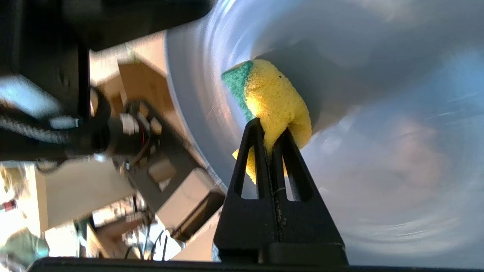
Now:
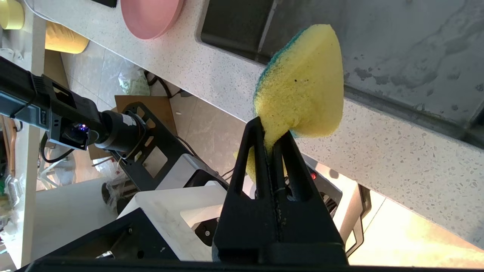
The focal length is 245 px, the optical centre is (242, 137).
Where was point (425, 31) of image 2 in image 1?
out of view
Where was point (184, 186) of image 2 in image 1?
[196, 206]
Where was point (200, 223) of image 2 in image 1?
hidden
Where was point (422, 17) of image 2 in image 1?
out of view
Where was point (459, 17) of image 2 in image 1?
out of view
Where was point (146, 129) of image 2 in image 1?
[151, 133]
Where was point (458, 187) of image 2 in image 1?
out of view
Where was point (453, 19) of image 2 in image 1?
out of view
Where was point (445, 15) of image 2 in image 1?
out of view
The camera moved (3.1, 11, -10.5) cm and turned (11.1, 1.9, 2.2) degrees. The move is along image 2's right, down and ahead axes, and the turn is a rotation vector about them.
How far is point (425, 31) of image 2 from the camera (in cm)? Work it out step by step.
In image 1: out of view, so can't triangulate
Depth ~ 43.9 cm
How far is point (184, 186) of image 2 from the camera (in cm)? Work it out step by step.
In image 1: (196, 206)
Lens distortion: small
With the camera's turn undone = (196, 206) rotated by (-11.1, -1.9, -2.2) degrees = (187, 264)
Disparity in y = 264 - 186 = 78 px
Pixels from centre = 264 - 137 = 127 px
Depth = (focal length * move down - pixels from centre * move ahead) / disparity = (245 * 11 - 127 * (-10.5)) / 78 = (2695 - (-1333.5)) / 78 = 4028.5 / 78 = 51.6 cm
